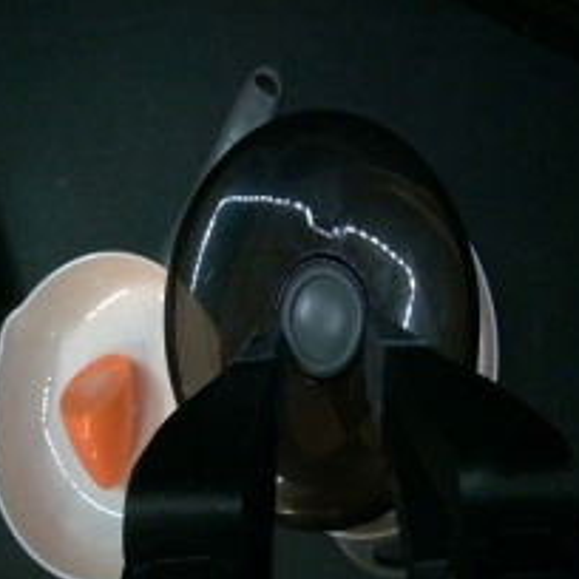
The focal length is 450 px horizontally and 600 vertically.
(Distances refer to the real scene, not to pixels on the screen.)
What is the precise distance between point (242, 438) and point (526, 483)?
0.159 ft

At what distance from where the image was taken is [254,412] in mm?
90

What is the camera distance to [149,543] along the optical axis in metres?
0.07

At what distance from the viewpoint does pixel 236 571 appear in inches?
2.80

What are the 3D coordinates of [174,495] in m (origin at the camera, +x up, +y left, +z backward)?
(-0.025, 0.018, -0.072)

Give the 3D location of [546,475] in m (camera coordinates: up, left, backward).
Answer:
(-0.023, -0.041, -0.070)

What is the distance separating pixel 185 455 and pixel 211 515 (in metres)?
0.01

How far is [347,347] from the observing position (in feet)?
0.42

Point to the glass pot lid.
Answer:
(268, 208)

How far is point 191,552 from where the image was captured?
7.1 cm

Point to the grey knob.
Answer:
[322,313]

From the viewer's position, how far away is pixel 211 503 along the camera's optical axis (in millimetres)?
71

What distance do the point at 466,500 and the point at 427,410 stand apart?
17mm

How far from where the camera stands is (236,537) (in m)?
0.07

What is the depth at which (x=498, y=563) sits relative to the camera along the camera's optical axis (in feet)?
0.22
